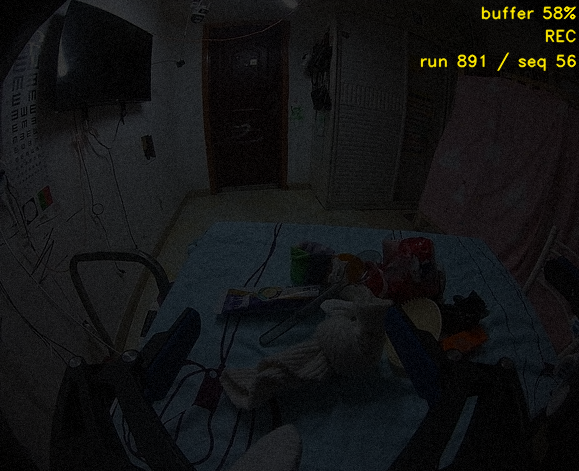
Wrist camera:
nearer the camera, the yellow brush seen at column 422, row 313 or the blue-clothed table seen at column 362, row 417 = The blue-clothed table.
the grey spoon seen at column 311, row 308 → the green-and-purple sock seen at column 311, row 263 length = 51 millimetres.
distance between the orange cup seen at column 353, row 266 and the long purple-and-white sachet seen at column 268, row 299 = 109 millimetres.
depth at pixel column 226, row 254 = 313 millimetres.
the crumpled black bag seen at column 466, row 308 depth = 181 millimetres.
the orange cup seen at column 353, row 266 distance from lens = 261 millimetres.
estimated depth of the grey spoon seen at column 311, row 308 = 212 millimetres.
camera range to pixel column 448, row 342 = 164 millimetres.
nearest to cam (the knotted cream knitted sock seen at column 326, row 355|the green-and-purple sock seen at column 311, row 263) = The knotted cream knitted sock.
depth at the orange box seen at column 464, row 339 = 164 millimetres.
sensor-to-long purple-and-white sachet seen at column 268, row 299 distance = 224 millimetres.
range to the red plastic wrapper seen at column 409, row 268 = 206 millimetres.
